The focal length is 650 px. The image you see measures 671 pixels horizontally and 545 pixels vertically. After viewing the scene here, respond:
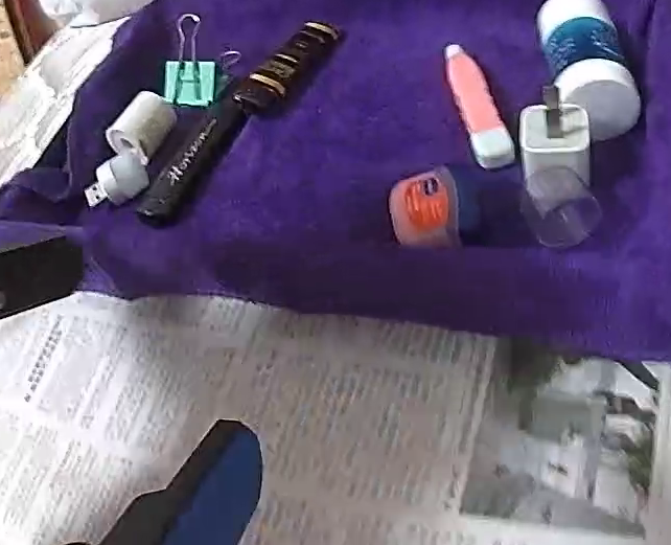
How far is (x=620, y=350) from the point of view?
0.667 ft

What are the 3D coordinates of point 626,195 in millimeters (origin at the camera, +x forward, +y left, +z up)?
(241, -117, 32)

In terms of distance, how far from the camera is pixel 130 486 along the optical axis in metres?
0.24

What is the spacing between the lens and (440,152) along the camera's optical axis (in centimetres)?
28.7

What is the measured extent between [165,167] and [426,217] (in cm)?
15.3

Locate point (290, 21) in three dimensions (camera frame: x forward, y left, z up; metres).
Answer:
(0.383, 0.034, 0.155)

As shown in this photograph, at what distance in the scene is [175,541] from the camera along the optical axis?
0.09 metres

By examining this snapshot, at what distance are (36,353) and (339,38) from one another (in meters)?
0.24

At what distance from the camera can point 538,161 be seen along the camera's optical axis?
0.776 ft

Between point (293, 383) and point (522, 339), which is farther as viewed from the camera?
point (293, 383)

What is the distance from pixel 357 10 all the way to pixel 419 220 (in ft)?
0.60

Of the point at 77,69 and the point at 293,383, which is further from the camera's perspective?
the point at 77,69

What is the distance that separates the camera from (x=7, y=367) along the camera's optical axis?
1.004 feet

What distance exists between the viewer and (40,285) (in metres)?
0.17

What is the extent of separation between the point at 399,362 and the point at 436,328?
1.9 centimetres

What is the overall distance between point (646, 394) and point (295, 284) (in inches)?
5.28

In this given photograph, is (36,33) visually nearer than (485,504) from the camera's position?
No

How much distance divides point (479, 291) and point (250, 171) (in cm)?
15.2

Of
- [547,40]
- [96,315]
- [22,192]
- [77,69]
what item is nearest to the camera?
[547,40]

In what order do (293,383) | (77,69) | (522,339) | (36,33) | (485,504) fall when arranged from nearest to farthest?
(485,504)
(522,339)
(293,383)
(77,69)
(36,33)

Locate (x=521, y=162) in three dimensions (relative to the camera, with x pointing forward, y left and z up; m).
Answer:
(0.269, -0.080, 0.048)

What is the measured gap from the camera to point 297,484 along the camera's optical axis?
221mm

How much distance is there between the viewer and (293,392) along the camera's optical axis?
0.24m
